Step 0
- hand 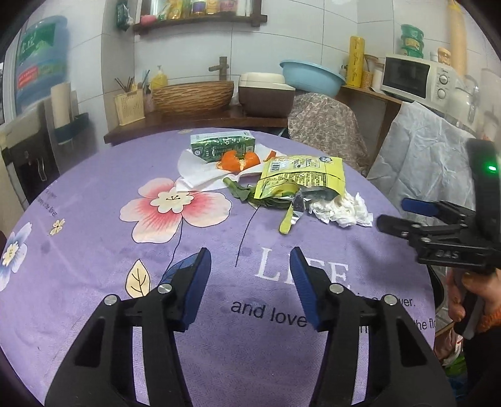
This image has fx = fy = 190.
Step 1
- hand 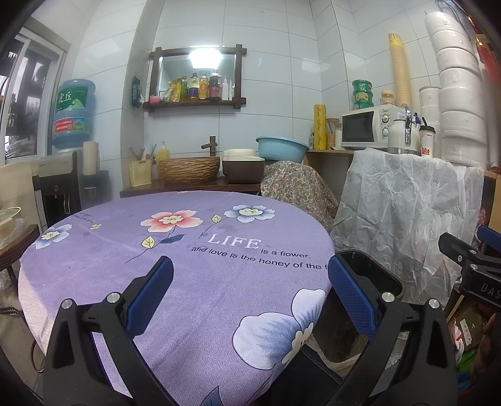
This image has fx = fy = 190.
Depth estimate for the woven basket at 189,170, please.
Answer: 97 centimetres
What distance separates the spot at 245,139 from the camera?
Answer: 141 centimetres
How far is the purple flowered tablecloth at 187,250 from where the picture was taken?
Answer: 32 centimetres
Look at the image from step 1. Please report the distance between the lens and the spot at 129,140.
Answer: 98 centimetres
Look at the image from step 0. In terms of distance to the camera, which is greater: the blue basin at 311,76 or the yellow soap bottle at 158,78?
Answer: the yellow soap bottle
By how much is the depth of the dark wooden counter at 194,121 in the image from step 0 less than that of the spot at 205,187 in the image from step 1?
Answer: 30 centimetres
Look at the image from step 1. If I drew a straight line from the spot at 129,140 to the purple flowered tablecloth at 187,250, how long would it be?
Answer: 104 centimetres
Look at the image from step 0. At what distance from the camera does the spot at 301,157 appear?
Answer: 28 centimetres
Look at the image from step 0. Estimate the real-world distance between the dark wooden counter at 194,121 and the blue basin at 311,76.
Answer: 55 centimetres
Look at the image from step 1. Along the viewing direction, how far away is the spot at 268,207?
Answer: 59 centimetres
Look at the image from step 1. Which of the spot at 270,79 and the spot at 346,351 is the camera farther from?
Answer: the spot at 270,79
